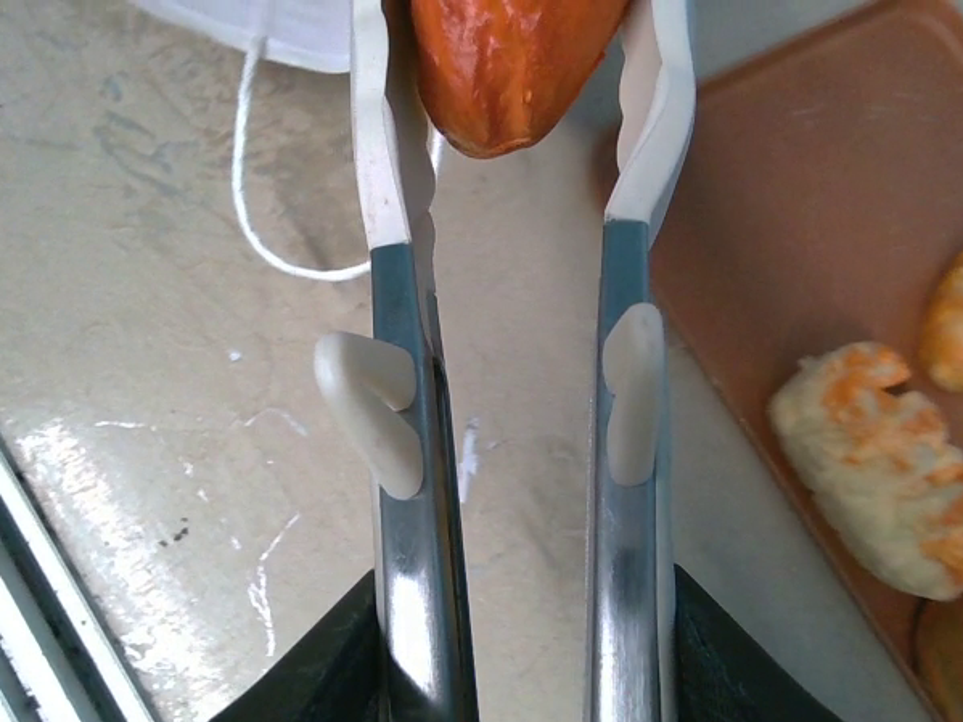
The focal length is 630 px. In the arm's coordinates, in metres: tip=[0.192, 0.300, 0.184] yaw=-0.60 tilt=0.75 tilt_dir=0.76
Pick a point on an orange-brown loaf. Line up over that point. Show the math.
Orange-brown loaf: at (505, 65)
Going straight down, the gripper lands at: (447, 561)
Offset right in the picture ~ -0.003 m
Offset up in the picture ~ 0.091 m
Picture right, in the arm's axes = (cos(yaw), sin(yaw)) = (cos(-0.60), sin(-0.60)) = (0.825, -0.565)
Picture up, in the arm's axes = (-sin(yaw), cos(yaw)) = (0.565, 0.825)
Move = offset right * picture right + offset up * picture up = -0.003 * (0.825, -0.565) + 0.091 * (0.565, 0.825) = (0.049, 0.077) m
New position = tip + move = (0.192, 0.300) + (0.049, 0.077) = (0.241, 0.377) m
Length of the move = sqrt(0.049**2 + 0.077**2) = 0.091 m
Already lined up (within 0.02 m)? 0.091 >= 0.02, so no
